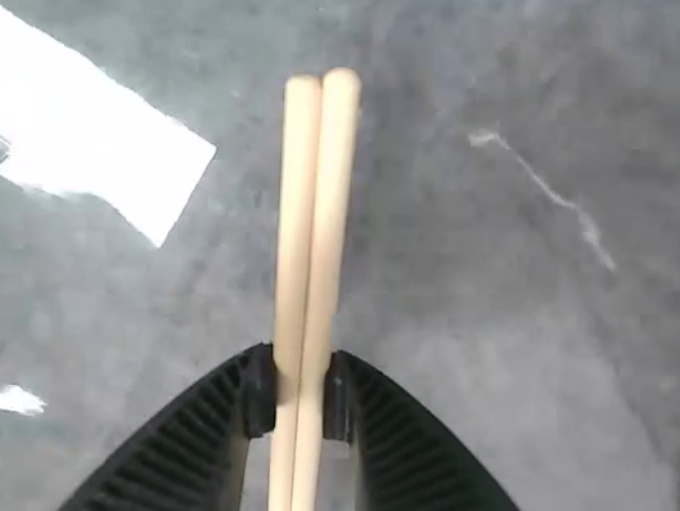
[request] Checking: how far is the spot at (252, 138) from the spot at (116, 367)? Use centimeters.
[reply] 6.9 cm.
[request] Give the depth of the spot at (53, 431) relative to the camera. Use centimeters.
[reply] 15.4 cm.
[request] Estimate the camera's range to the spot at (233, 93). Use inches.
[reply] 4.3 in.
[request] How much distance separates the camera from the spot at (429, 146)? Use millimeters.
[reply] 115 mm.
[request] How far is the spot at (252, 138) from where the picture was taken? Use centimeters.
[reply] 11.5 cm.
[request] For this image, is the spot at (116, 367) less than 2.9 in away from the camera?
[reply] No.
